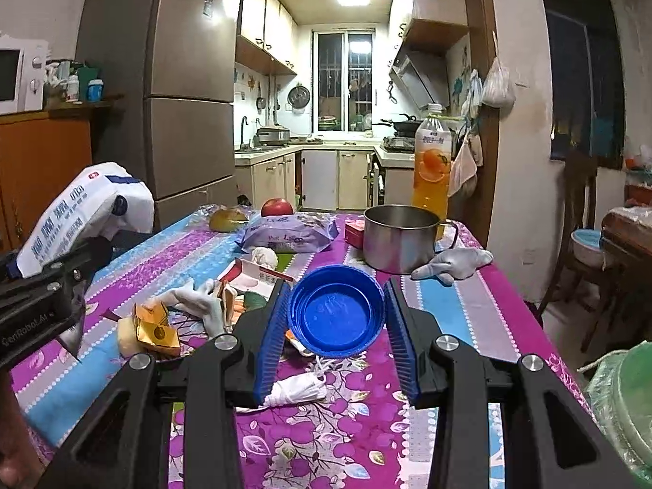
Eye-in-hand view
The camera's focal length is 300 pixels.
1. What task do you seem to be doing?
Holding a round blue plastic object above a cluttered table, perhaps while tidying up
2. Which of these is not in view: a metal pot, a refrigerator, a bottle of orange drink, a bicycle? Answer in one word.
Bicycle
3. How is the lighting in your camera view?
The room is lit by artificial light, with a bright ceiling light in the kitchen and dark windows.
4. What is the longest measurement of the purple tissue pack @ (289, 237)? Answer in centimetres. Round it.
It measures roughly 19 centimetres.
